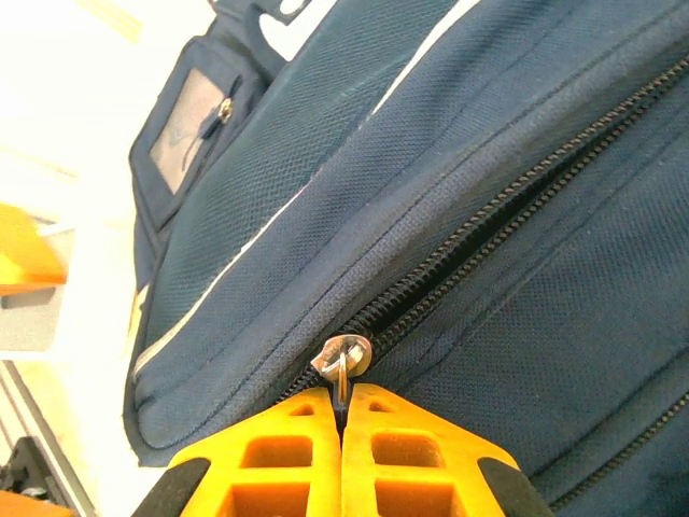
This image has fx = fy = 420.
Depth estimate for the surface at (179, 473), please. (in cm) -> 6.0
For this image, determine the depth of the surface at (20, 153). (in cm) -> 51.6
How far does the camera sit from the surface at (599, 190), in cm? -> 11.4
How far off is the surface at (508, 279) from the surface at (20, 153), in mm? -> 616
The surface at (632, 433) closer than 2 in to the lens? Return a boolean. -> False
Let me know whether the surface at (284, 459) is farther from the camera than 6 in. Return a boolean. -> False
